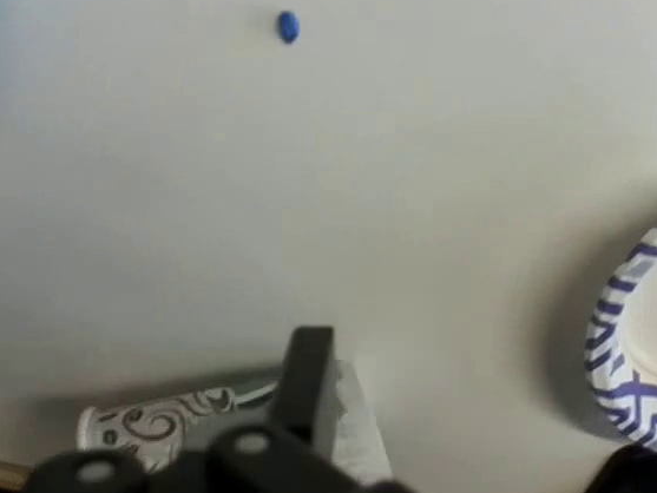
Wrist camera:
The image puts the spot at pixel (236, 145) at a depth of thirty-four centimetres.
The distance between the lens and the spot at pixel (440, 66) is thirty-three centimetres.
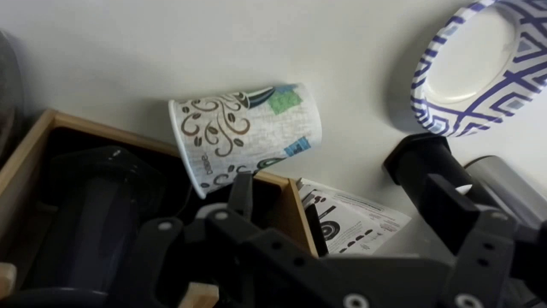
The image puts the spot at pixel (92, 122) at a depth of twenty-nine centimetres.
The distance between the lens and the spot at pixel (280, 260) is nine centimetres.
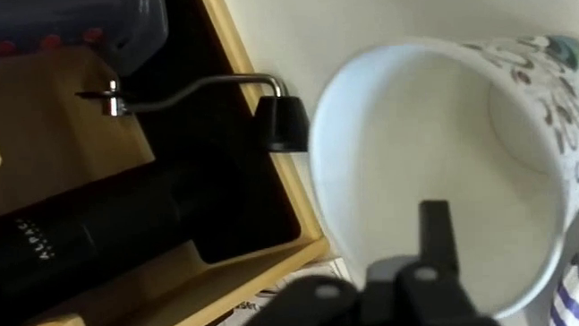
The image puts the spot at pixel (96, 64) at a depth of forty-three centimetres.
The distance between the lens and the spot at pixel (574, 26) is twenty-five centimetres.
